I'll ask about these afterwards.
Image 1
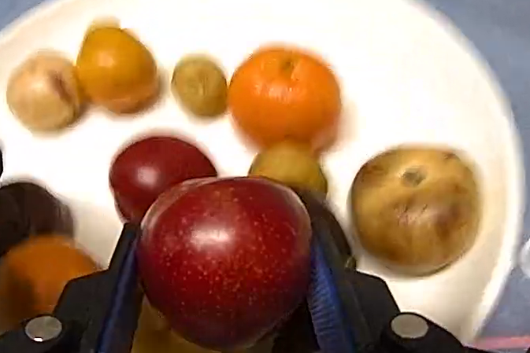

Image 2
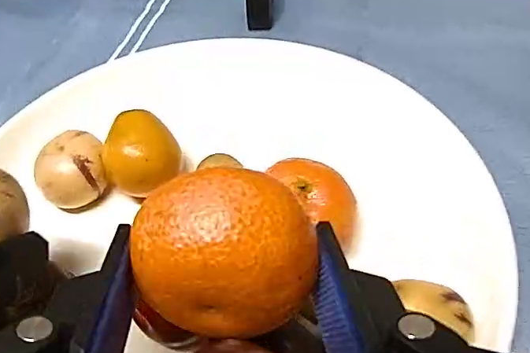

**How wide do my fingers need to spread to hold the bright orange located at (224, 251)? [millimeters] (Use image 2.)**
40 mm.

